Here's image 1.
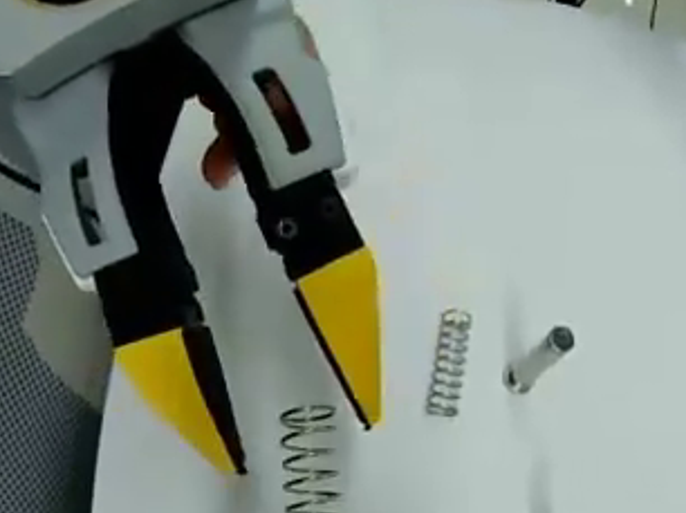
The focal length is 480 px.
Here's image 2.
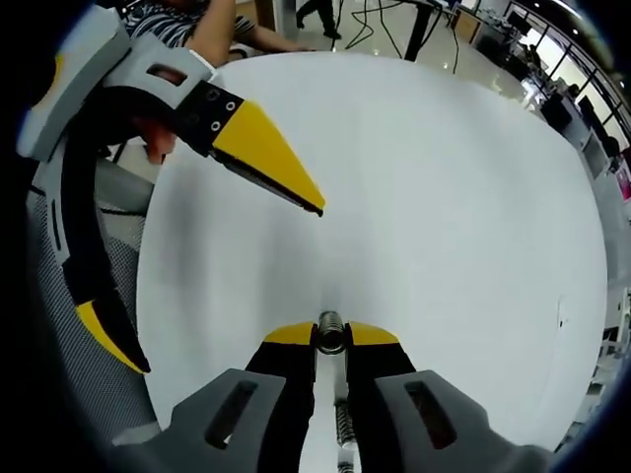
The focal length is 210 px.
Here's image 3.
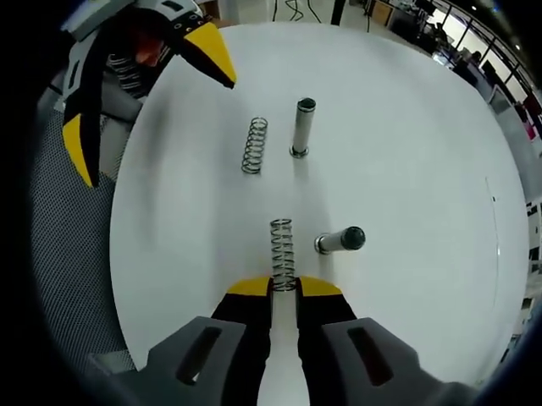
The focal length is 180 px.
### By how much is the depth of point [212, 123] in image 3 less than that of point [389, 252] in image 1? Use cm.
9.9

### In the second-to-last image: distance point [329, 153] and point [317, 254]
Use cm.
10.1

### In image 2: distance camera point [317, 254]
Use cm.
16.7

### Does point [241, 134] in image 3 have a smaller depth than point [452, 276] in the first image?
Yes.

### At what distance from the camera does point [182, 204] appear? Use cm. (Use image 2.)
18.0

